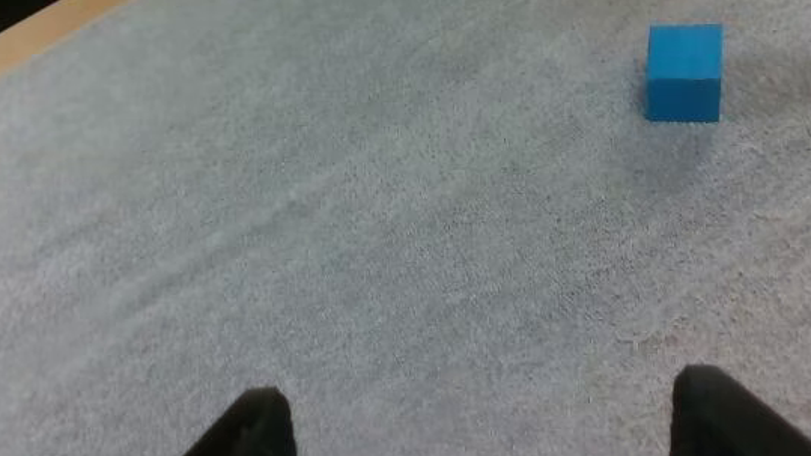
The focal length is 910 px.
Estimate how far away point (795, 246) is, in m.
0.47
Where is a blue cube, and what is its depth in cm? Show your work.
Location: (682, 51)
Endpoints: (684, 26), (684, 121)
Size in the image = 121 − 26 = 95 px
Real size ≈ 5.3 cm
Depth = focal length × real size ÷ size in the image = 910 × 5.3 ÷ 95 = 50.8 cm
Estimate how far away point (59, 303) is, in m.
0.55
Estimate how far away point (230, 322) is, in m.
0.51
